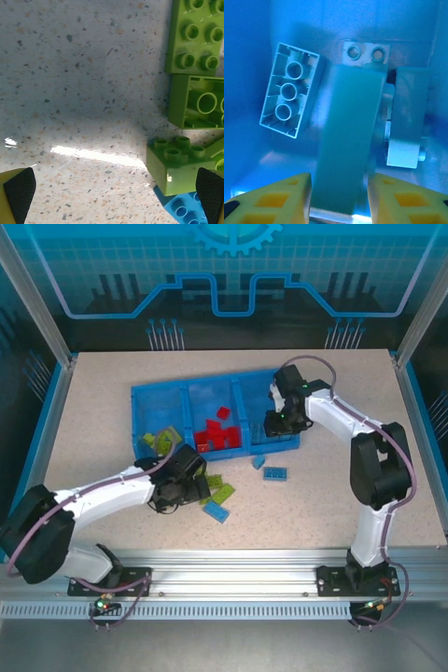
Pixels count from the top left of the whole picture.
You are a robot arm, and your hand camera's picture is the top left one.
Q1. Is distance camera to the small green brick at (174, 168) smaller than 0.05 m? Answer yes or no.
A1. No

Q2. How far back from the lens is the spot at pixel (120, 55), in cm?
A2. Approximately 11.3 cm

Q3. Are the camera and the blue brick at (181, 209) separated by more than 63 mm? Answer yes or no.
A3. Yes

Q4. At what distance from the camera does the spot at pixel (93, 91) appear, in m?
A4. Approximately 0.116 m

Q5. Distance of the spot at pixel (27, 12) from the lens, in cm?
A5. Approximately 10.0 cm

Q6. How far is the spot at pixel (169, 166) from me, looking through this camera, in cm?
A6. Approximately 10.3 cm

